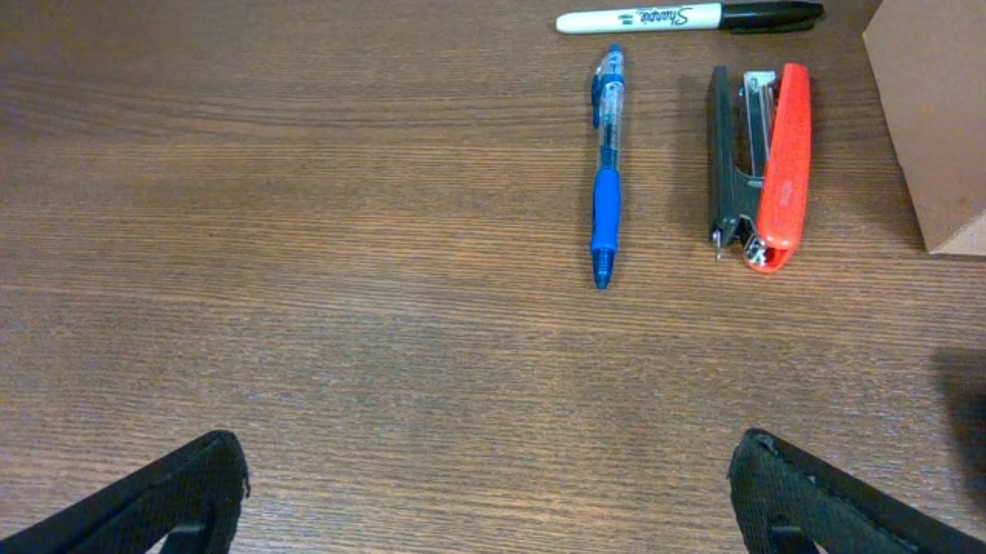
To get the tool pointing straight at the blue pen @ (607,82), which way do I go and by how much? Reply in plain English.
Before approaching the blue pen, the arm must first move 5.7 cm right and 5.0 cm up.

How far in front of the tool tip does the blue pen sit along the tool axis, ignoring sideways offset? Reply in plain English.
Depth-wise, along the approach, the blue pen lies in front of the fingers by 19.8 cm.

